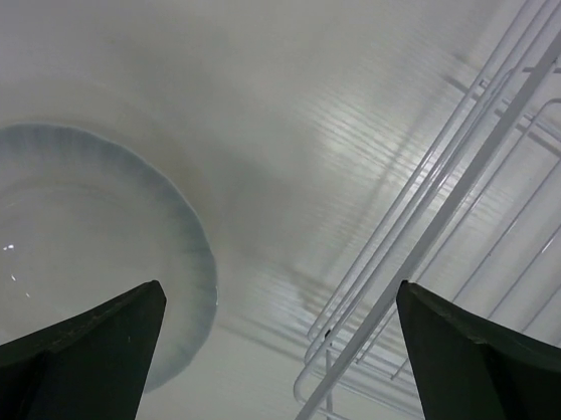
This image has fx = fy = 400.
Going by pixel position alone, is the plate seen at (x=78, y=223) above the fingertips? Yes.
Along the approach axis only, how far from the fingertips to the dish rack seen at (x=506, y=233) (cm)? 9.8 centimeters.
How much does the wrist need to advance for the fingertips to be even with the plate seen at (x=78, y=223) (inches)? 3.7 inches.
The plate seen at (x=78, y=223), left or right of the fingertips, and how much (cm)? Left 13.6 centimeters.
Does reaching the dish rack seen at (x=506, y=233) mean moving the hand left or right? Right.
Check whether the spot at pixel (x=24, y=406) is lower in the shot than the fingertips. Yes.
